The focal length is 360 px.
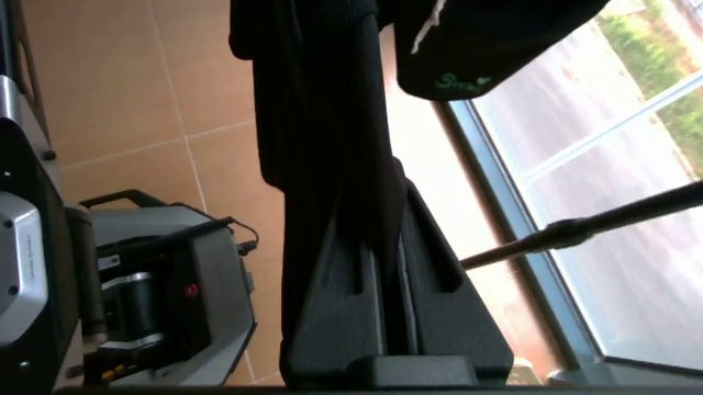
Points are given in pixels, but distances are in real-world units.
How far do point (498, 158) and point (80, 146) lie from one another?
139.0cm

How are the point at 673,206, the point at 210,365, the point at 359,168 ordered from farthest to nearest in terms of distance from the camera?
the point at 210,365
the point at 673,206
the point at 359,168

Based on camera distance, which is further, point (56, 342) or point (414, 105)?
point (414, 105)

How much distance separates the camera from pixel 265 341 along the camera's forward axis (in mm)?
1058

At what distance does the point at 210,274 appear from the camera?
2.795ft

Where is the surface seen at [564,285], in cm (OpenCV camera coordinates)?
(75.3, 29.6, 119.3)

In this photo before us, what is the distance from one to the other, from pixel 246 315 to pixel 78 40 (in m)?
1.17

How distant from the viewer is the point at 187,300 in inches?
32.97

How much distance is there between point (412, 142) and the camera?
1.28 m

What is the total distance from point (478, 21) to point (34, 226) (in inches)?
22.56

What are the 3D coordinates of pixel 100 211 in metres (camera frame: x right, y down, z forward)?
(-0.604, 0.029, 0.875)

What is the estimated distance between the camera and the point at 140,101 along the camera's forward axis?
1210mm

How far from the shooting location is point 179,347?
845 millimetres

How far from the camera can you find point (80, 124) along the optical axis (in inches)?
45.59

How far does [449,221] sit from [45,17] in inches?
62.62

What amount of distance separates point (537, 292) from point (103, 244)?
4.319ft

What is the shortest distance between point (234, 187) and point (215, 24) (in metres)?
0.66

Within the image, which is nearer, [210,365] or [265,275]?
[210,365]

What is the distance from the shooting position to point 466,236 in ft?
3.90

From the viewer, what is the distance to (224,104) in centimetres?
125.6

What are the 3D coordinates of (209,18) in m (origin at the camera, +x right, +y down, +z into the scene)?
(-0.516, -0.696, 1.347)

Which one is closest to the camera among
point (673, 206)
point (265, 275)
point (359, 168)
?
point (359, 168)

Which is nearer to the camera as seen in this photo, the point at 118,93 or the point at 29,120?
the point at 29,120
